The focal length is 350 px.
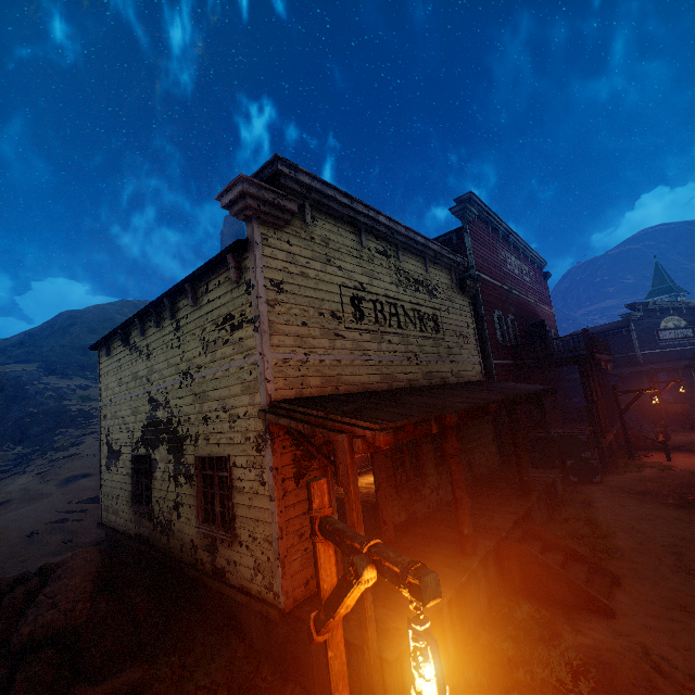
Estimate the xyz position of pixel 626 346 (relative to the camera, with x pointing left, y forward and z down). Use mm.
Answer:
(-21792, 27188, -42)

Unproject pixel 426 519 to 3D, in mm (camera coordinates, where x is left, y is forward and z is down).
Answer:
(-1933, 8531, 4226)

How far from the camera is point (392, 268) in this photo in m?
9.84

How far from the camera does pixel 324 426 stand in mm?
4949

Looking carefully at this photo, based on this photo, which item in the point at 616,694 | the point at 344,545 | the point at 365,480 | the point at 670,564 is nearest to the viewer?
the point at 344,545

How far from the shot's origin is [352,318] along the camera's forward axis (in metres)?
8.05

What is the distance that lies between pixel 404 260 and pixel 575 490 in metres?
10.2

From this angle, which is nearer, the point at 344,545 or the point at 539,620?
the point at 344,545

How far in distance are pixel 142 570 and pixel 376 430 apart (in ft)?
23.8

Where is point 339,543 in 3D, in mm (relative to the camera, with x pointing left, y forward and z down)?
(66, 2811, 1585)

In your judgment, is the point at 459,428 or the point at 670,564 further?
the point at 459,428

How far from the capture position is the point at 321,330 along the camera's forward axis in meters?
7.23

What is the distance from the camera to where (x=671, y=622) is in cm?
556

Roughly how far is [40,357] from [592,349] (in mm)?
52526

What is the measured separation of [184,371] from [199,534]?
3.51 meters

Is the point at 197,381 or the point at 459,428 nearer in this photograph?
the point at 197,381

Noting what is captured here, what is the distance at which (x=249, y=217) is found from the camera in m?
6.42

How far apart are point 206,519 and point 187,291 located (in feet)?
16.2

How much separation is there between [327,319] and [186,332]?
3.34 metres

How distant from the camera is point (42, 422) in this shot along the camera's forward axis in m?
26.9

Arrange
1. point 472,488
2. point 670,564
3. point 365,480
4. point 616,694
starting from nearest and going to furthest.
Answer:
point 616,694 < point 670,564 < point 472,488 < point 365,480

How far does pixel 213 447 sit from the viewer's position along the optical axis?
23.0 ft

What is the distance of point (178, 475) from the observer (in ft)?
26.4
